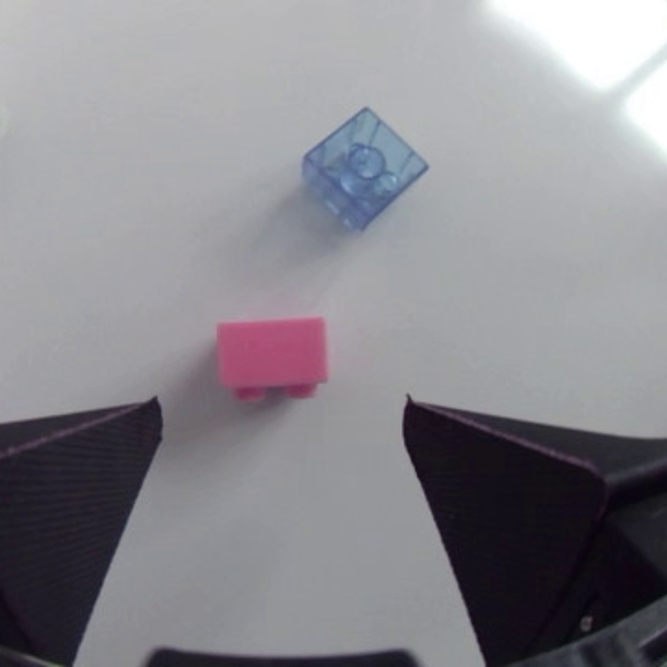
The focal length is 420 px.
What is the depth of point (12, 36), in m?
0.17
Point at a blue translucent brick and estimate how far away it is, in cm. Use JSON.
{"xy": [364, 167], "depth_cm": 13.5}
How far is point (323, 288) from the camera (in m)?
0.15
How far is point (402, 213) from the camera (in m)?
0.15
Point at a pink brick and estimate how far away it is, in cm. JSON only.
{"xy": [273, 352], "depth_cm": 11.9}
